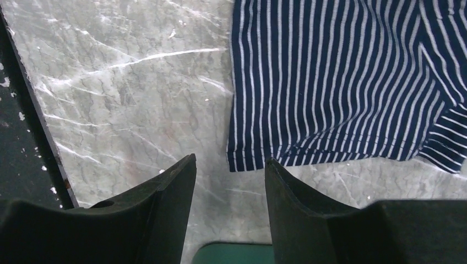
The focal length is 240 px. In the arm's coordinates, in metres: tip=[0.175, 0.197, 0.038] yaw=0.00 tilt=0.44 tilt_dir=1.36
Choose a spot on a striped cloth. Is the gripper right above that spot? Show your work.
Striped cloth: pixel (349, 71)
Spot straight below the gripper: (226, 139)
Error right in the image: about 0.084 m
Error up in the image: about 0.049 m
Image right, in the arm's axes = (cos(yaw), sin(yaw)) = (cos(0.00), sin(0.00)) = (1.000, 0.000)
Image up, in the arm's axes = (-sin(yaw), cos(yaw)) = (0.000, 1.000)
Move = error right * image right + error up * image up = 0.084 * (1.000, 0.000) + 0.049 * (0.000, 1.000) = (0.084, 0.049) m
Target = tip + move = (0.175, 0.197) + (0.084, 0.049) = (0.259, 0.246) m
Distance to move = sqrt(0.084^2 + 0.049^2) = 0.097 m
Lined up (within 0.02 m)? 0.097 >= 0.02, so no
